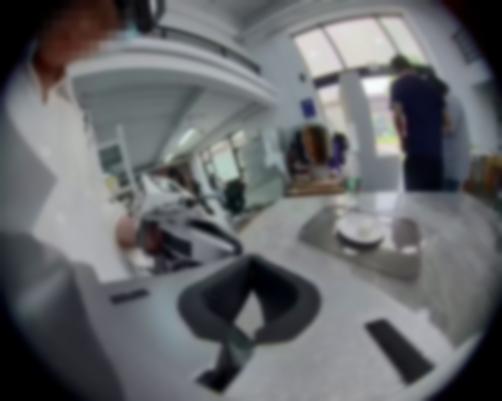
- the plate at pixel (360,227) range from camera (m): 0.29
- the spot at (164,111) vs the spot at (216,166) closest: spot at (164,111)
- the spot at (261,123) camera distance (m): 3.20
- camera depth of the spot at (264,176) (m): 3.19
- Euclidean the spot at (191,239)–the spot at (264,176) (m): 3.15
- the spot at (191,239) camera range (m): 0.12
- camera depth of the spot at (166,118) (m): 2.12
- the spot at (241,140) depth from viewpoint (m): 4.06
